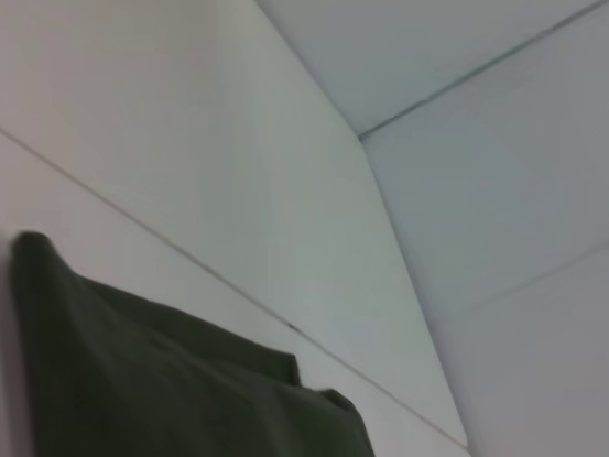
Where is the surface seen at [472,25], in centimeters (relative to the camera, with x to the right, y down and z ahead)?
(27.1, -32.7, 108.3)

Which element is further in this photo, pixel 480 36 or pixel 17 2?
pixel 480 36

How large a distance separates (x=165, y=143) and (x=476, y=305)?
2.121 feet

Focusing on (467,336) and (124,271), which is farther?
(467,336)

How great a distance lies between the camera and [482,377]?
94.5 centimetres

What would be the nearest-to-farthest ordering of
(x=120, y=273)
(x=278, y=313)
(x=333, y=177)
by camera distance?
(x=120, y=273) → (x=278, y=313) → (x=333, y=177)

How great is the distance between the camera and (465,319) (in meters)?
0.994

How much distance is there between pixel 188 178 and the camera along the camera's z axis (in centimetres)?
49.2

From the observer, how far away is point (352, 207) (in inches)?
36.46

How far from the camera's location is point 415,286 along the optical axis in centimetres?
105.2

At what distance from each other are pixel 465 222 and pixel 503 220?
6.0 centimetres

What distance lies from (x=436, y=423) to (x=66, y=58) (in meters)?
0.592

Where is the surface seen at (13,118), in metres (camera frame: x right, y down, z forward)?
(-0.146, -0.055, 0.343)

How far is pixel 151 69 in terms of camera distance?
524mm

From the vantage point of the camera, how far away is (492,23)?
3.569 ft

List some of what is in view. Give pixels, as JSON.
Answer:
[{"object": "shirt", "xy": [169, 399]}]

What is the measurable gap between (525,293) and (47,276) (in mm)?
793

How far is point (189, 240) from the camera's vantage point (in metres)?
0.449
